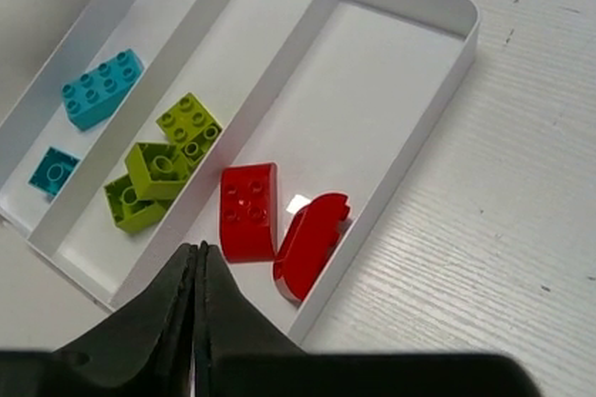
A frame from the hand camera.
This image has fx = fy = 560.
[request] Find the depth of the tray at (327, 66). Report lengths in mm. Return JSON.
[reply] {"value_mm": 374}
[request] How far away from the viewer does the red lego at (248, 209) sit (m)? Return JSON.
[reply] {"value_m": 0.334}
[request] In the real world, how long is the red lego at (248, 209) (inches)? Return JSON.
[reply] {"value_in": 2.3}
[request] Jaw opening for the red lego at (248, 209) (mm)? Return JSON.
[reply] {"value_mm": 35}
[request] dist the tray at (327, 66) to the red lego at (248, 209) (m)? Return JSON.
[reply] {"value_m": 0.117}
